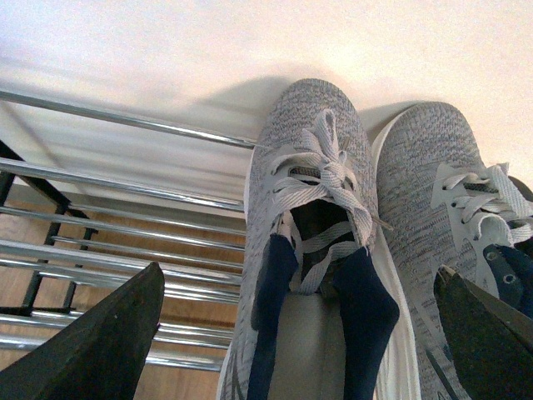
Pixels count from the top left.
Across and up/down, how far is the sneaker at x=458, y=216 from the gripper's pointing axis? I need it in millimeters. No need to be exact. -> Right 107 mm, down 36 mm
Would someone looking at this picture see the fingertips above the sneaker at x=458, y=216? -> No
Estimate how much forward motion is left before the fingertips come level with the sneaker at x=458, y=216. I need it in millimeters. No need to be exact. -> About 91 mm
